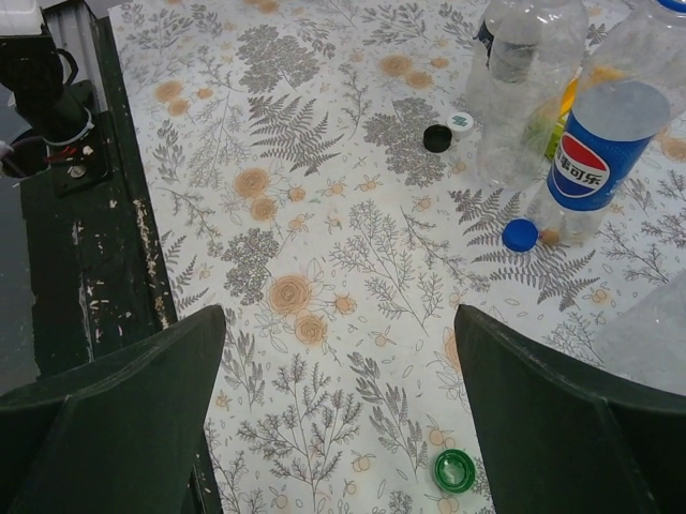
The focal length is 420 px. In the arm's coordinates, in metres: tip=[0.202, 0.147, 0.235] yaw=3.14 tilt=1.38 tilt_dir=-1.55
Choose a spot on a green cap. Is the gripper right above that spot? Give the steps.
Green cap: pixel (453, 468)
Going straight down, the gripper lands at: (372, 416)
Gap right in the picture ≈ 0.060 m
Gap up in the picture ≈ -0.039 m
Picture right, in the arm's axes = (cos(yaw), sin(yaw)) = (cos(3.14), sin(3.14)) = (-1.000, 0.002)
Picture up, in the arm's axes = (-sin(yaw), cos(yaw)) = (-0.002, -1.000)
Move = gap right × picture right + gap up × picture up = 0.060 × (-1.000, 0.002) + (-0.039) × (-0.002, -1.000) = (-0.060, 0.039) m
Target = tip + move = (0.202, 0.147) + (-0.060, 0.039) = (0.142, 0.186) m
Distance to move = √((-0.060)² + 0.039²) = 0.072 m
Lined up (within 0.02 m)? 0.072 ≥ 0.02, so no
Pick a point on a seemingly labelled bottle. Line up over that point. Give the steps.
Seemingly labelled bottle: pixel (632, 82)
Going straight down, the gripper lands at: (372, 416)
Gap right in the picture ≈ 0.162 m
Gap up in the picture ≈ 0.149 m
Picture right, in the arm's axes = (cos(yaw), sin(yaw)) = (cos(3.14), sin(3.14)) = (-1.000, 0.002)
Picture up, in the arm's axes = (-sin(yaw), cos(yaw)) = (-0.002, -1.000)
Move = gap right × picture right + gap up × picture up = 0.162 × (-1.000, 0.002) + 0.149 × (-0.002, -1.000) = (-0.162, -0.149) m
Target = tip + move = (0.202, 0.147) + (-0.162, -0.149) = (0.040, -0.002) m
Distance to move = √((-0.162)² + (-0.149)²) = 0.220 m
Lined up already (within 0.02 m)? 0.220 ≥ 0.02, so no
